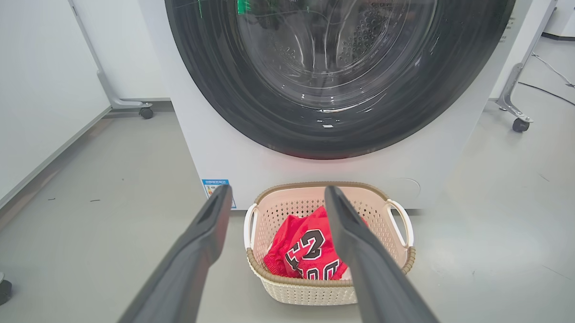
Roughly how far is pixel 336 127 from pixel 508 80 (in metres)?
1.09

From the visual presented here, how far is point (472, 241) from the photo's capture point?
1.889 feet

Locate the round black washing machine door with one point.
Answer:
(206, 72)

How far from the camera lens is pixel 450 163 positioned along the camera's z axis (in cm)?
51.6

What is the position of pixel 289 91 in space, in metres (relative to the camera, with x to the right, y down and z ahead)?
(0.004, -0.130, 0.436)

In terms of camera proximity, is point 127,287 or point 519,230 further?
point 519,230

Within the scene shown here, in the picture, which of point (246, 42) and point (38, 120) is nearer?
point (246, 42)

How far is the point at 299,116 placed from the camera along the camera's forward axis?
1.408ft

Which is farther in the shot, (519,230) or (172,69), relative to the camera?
(519,230)

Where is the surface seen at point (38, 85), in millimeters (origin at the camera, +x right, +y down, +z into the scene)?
(-867, -267, 757)

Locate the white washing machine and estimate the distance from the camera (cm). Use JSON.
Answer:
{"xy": [244, 163], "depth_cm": 55.5}

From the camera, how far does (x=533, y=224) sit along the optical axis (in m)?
0.63

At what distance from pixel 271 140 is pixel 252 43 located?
6.77 inches

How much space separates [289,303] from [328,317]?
7.7 cm

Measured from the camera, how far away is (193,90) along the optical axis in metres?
0.46

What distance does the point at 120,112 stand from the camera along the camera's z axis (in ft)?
3.59

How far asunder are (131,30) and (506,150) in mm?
1577

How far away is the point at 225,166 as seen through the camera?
0.57 m

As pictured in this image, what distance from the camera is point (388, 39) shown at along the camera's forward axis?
39.2 cm
